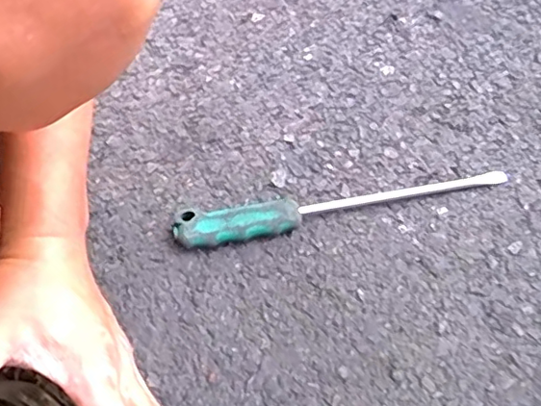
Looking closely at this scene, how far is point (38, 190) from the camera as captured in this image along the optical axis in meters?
0.315

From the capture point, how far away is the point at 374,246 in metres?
0.450

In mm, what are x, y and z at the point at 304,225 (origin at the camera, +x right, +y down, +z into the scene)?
(27, 18, 455)

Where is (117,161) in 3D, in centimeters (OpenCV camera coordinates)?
(-12.7, -3.5, 47.6)

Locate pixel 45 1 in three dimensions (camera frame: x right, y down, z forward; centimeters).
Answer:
(-4.3, -3.9, 11.1)

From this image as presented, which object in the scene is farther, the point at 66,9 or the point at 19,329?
the point at 19,329

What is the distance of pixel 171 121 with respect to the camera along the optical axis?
492 millimetres

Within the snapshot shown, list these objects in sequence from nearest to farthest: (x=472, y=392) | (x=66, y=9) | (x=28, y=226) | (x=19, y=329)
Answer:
(x=66, y=9) < (x=19, y=329) < (x=28, y=226) < (x=472, y=392)

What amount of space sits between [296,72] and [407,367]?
26.9cm

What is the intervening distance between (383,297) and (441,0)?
1.007ft

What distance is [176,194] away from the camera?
46.4 cm

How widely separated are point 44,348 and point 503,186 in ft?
1.206

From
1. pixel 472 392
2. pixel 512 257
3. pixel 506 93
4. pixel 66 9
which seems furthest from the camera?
pixel 506 93

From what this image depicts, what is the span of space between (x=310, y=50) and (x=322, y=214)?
164mm

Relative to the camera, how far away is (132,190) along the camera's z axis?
0.465 meters

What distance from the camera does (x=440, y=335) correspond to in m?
0.423

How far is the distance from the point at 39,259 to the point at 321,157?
0.819ft

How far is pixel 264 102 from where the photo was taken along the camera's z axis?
1.648ft

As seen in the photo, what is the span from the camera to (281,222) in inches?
17.16

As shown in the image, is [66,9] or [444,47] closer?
[66,9]

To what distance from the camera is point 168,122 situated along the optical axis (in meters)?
0.491

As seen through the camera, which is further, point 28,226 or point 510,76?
point 510,76

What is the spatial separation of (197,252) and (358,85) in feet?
0.687
